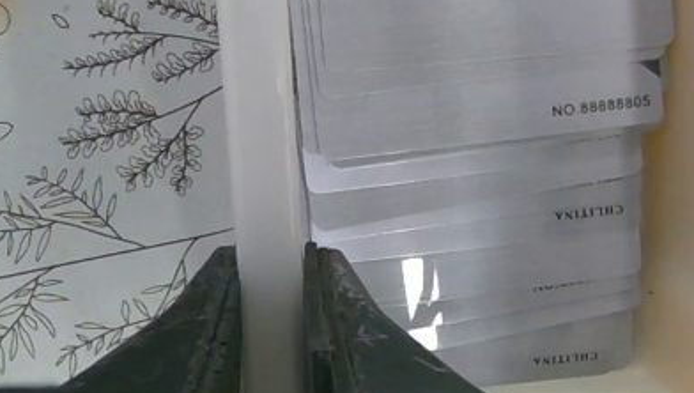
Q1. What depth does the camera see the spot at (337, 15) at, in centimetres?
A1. Looks like 18.4 centimetres.

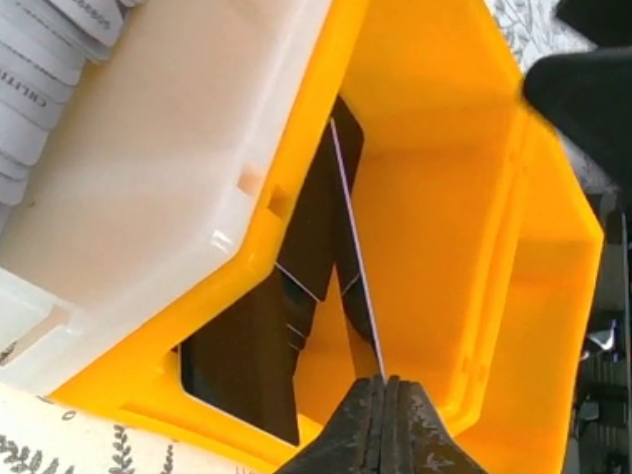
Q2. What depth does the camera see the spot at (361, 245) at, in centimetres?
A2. Looks like 29.7 centimetres.

